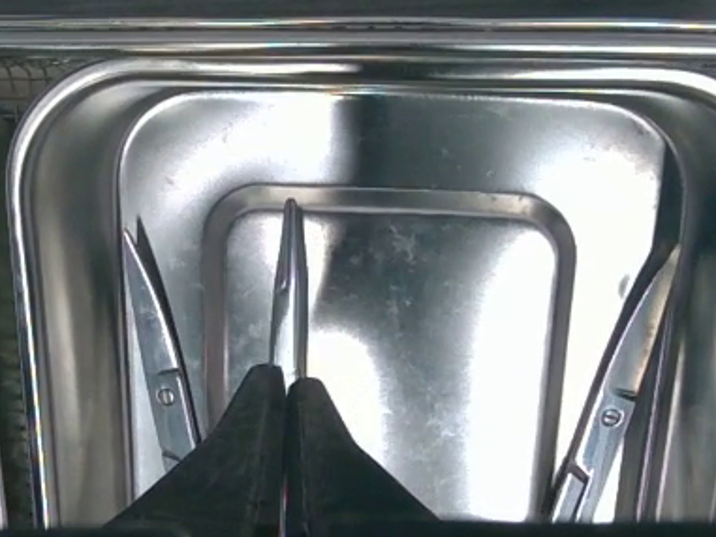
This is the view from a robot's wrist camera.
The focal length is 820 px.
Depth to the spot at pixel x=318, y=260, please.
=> Its depth is about 21.4 centimetres.
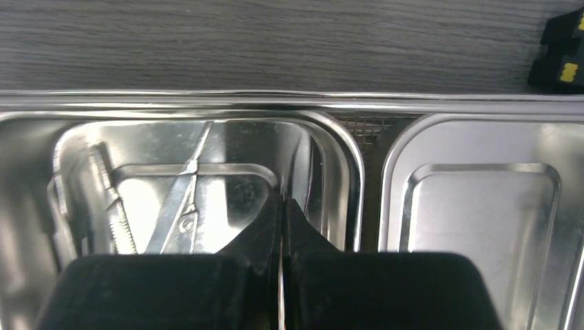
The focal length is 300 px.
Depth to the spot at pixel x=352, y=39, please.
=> Its depth is about 16.0 centimetres.
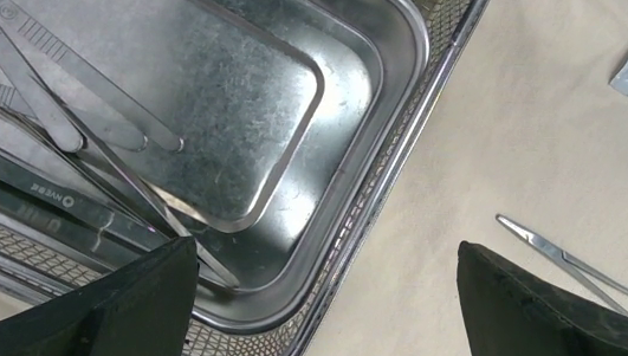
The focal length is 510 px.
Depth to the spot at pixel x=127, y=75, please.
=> Its depth is about 24.7 centimetres.
